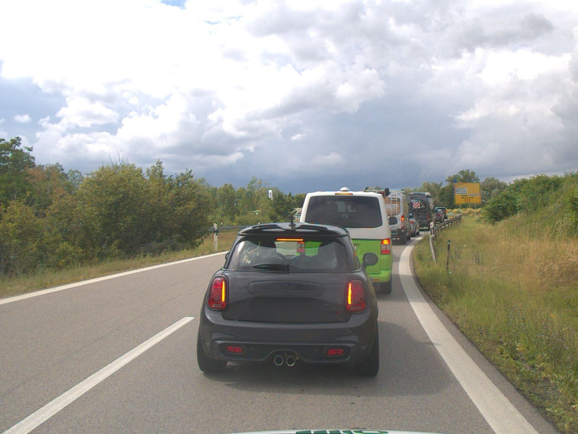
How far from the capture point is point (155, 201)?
2912 cm

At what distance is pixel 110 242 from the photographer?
93.3 feet

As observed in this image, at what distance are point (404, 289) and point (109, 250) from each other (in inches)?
703

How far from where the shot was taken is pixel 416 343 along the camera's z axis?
7.01 metres

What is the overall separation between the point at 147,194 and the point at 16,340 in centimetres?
2155

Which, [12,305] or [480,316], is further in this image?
[12,305]

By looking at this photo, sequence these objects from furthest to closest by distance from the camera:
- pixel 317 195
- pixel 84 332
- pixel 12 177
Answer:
1. pixel 12 177
2. pixel 317 195
3. pixel 84 332

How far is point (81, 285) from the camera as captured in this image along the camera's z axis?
41.2 feet

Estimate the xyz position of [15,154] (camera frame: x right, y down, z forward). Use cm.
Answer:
(-3362, -734, 7314)

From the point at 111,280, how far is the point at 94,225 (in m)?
14.6

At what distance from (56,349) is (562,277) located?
10.9 meters

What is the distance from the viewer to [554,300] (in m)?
11.6

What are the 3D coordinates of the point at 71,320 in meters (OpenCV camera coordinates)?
(-3.14, 1.42, 8.56)

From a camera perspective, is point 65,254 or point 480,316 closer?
point 480,316

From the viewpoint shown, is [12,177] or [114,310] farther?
[12,177]

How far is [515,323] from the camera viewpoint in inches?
317

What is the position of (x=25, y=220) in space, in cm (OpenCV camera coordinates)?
(-1011, 12, 2282)

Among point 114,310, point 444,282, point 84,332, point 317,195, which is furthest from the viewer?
point 444,282

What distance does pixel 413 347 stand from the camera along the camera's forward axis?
6.77 m

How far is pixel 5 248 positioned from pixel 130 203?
7.62 m

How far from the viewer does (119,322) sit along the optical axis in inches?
329

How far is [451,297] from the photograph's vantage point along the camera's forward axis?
10.7m

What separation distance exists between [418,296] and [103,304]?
223 inches
